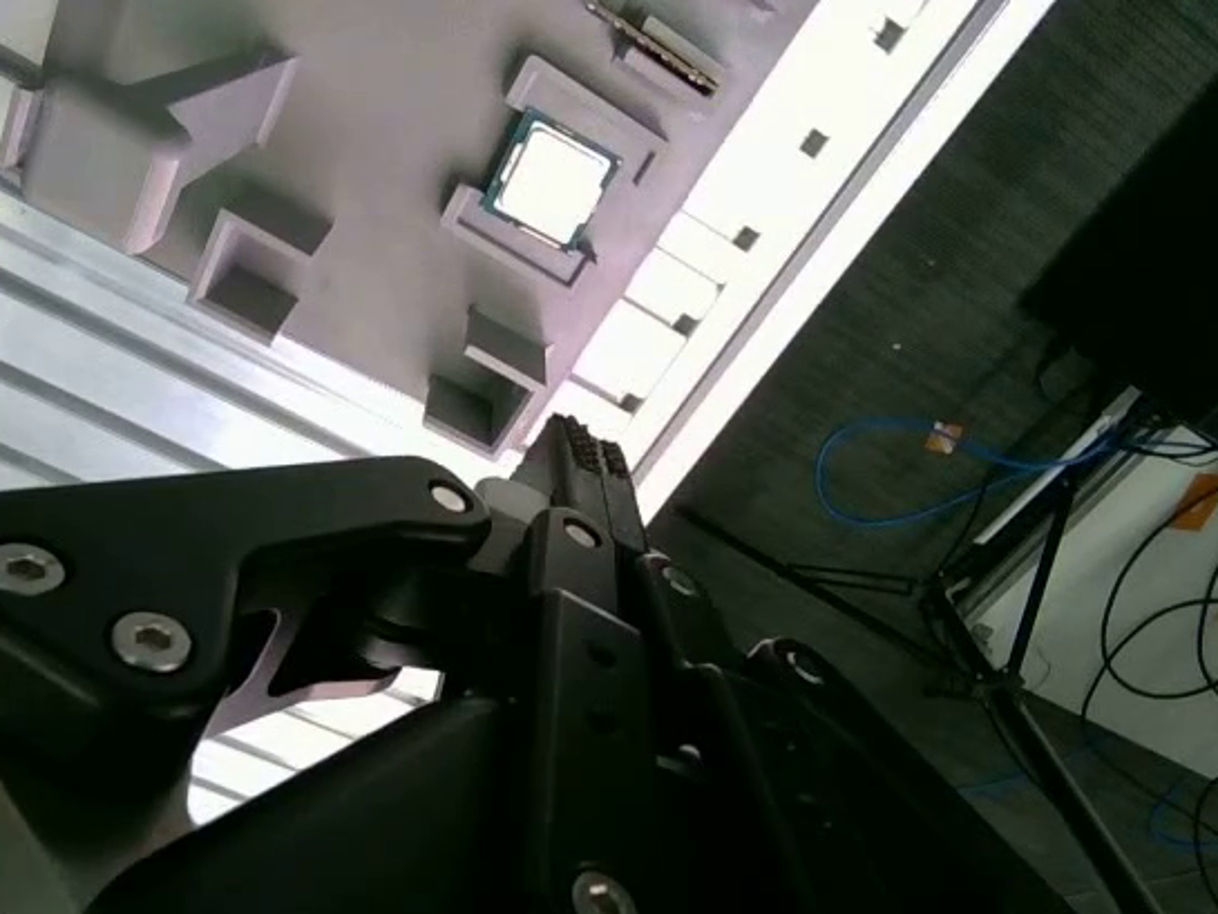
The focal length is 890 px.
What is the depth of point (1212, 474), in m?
1.190
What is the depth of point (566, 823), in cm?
7.0
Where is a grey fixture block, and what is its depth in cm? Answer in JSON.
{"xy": [103, 150], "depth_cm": 18.6}
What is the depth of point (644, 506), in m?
0.403
